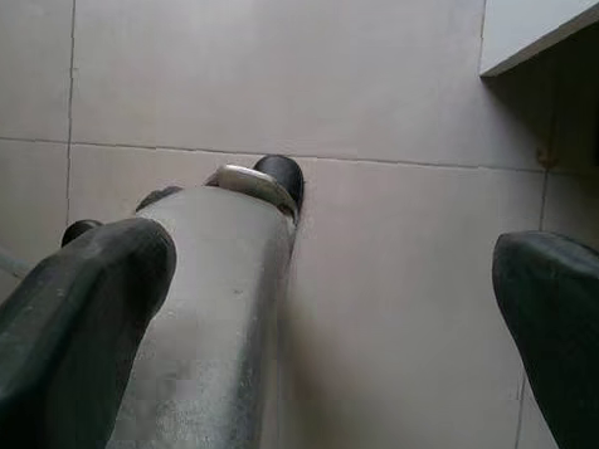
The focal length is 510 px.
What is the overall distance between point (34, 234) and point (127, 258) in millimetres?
653

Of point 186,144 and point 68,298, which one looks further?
point 186,144

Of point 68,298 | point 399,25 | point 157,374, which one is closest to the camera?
point 68,298

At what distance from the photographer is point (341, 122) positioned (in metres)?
0.609

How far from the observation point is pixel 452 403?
0.633 metres

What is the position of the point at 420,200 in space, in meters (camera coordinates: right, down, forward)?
(0.145, -0.029, 0.613)

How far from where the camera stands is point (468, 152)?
1.982ft

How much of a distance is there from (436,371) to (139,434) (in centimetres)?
59.0

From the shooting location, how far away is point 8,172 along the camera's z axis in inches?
25.32

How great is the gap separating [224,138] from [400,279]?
0.276 m

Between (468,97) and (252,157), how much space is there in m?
0.265

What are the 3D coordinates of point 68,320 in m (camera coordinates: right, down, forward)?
(-0.029, 0.012, 0.062)

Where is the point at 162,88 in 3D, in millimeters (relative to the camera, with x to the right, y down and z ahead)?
(-169, -169, 618)

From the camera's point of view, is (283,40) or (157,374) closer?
(157,374)

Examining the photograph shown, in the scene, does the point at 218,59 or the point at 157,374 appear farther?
the point at 218,59

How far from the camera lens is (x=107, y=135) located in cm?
63.0

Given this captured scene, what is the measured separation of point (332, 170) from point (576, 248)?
53.6 cm

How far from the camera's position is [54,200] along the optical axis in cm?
64.4

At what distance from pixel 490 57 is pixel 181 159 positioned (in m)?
0.376

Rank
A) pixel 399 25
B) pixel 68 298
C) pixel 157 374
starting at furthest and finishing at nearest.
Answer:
pixel 399 25 > pixel 157 374 > pixel 68 298

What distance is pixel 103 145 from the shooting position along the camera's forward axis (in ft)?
2.074

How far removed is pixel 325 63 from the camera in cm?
60.3

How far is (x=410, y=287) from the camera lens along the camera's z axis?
2.047 feet
